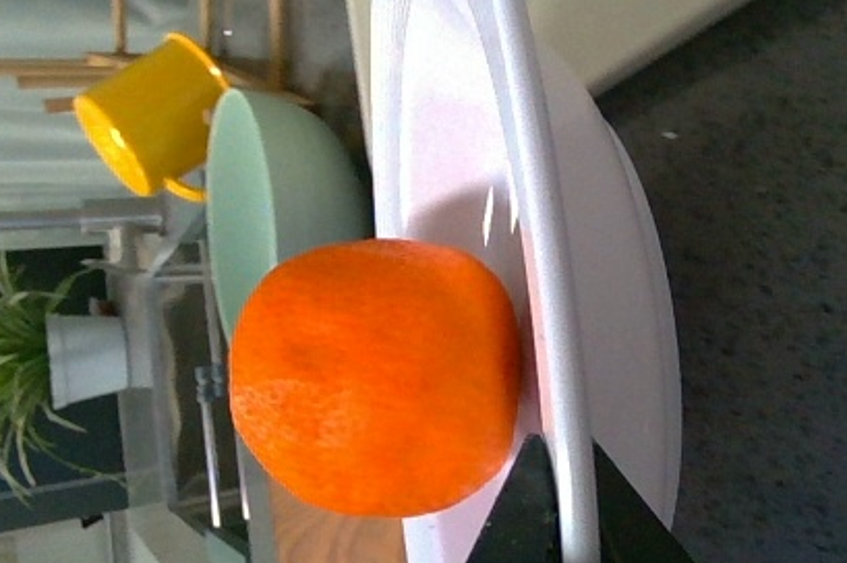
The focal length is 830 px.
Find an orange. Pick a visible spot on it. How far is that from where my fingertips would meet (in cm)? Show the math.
Where the fingertips would meet: at (533, 458), depth ≈ 10.0 cm
Orange: at (373, 350), depth ≈ 14.7 cm
Ahead = object depth - fingertip depth = 14.7 - 10.0 = 4.7 cm
Right of the fingertips ≈ -2.5 cm
Down from the fingertips ≈ -0.9 cm
Distance = √(ahead² + right² + down²) = √(4.7² + (-2.5)² + (-0.9)²) = 5.4 cm
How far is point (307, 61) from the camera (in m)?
0.467
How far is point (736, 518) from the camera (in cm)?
19.8
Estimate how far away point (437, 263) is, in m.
0.163
